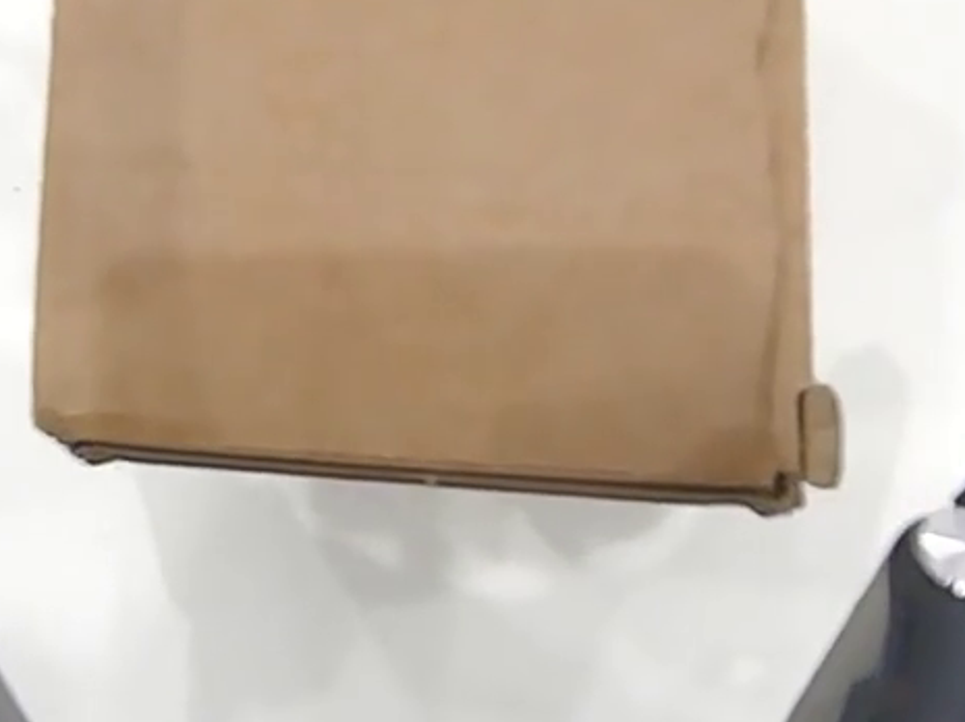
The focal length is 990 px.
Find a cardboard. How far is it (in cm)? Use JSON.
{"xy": [424, 144], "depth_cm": 10.3}
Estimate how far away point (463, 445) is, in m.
0.101
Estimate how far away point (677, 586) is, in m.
0.182
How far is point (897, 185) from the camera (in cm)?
18.2
